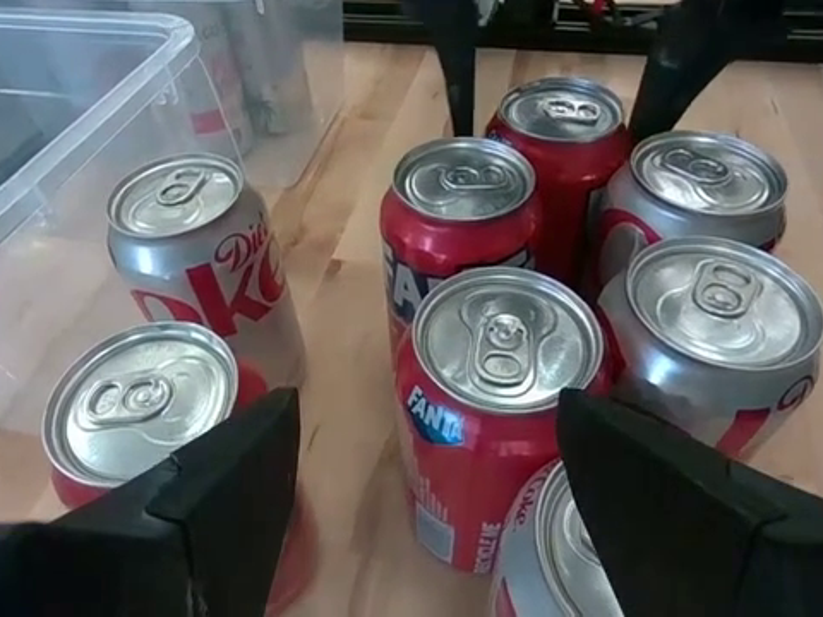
Prompt: Toward the red can at (556, 120), does the silver Diet Coke can at (552, 583) need to move up or down in the image?
A: up
B: down
Response: A

Prompt: hey, quick one: if someone slid the silver Diet Coke can at (552, 583) over to the red can at (556, 120), would it be getting closer to the camera or farther from it?
A: farther
B: closer
Response: A

Prompt: If the robot moves its gripper to the left, does the gripper head toward the red can at (556, 120)?
A: Yes
B: No
Response: B

Prompt: Based on this photo, does the end effector appear left of the silver Diet Coke can at (552, 583)?
A: Yes
B: No
Response: A

